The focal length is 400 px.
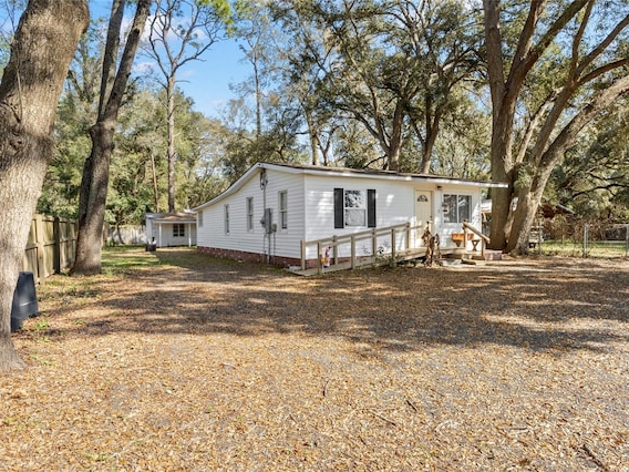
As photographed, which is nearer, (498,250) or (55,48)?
(55,48)

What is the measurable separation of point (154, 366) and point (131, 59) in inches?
375

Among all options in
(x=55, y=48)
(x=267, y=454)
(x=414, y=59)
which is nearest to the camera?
(x=267, y=454)

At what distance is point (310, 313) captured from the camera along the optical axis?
652cm

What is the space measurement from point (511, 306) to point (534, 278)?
11.4 ft

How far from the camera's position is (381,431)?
2.83 metres

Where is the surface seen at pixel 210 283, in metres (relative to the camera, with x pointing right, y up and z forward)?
(-2.54, -1.15, 9.77)

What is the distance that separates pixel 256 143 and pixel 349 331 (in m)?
20.4

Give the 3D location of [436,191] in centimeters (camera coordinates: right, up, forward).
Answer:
(432, 158, 1405)

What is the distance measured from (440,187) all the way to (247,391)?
12.1 m

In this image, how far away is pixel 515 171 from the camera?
14.7 metres

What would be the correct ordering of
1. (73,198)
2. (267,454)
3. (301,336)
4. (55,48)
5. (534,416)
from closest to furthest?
(267,454)
(534,416)
(55,48)
(301,336)
(73,198)

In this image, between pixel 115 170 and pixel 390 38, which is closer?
pixel 390 38

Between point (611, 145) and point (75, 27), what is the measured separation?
1081 inches

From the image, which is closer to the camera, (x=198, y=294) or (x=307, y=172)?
(x=198, y=294)

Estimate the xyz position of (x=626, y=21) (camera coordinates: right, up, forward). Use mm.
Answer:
(10137, 6967, 12944)

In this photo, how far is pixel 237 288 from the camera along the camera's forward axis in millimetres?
8906

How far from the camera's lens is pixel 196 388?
138 inches

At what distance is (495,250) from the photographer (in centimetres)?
1445

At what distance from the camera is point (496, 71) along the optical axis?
1456 cm

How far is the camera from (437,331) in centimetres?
536

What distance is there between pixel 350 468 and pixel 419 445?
1.76ft

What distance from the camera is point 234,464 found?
96.1 inches
